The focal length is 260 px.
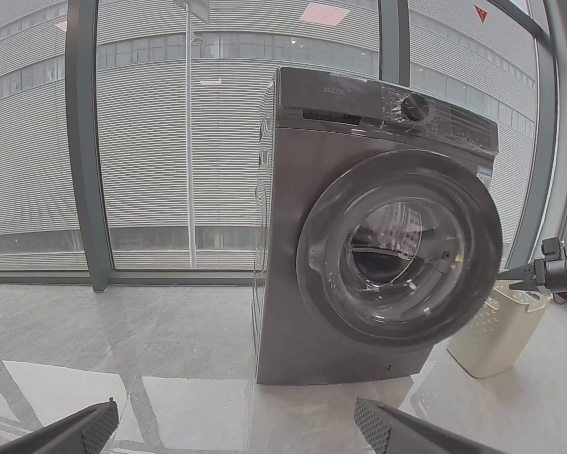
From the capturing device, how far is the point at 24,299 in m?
0.88

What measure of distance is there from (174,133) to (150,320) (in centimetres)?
86.9

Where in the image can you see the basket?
[497,332]

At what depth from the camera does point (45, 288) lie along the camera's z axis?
101.3 centimetres

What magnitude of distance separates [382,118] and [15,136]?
164.9 centimetres

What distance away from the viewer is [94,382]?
561 millimetres

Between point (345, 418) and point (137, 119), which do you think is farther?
point (137, 119)

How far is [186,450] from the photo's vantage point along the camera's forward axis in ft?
1.45

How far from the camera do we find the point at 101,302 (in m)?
0.99

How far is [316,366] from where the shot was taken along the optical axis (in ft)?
2.26

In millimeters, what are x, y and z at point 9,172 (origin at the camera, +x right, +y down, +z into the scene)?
(-1466, -390, 913)

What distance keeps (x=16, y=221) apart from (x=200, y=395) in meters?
1.47

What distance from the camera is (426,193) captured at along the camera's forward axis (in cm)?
59.4

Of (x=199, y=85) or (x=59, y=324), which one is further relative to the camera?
(x=199, y=85)

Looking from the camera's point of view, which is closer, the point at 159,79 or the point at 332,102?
the point at 332,102

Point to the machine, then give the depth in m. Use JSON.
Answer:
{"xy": [310, 291], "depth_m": 0.570}

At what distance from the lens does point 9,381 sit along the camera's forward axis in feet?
1.43

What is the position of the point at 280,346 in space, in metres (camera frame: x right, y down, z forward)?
(0.001, 0.318, 0.643)

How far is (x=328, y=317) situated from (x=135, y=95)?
4.078 ft
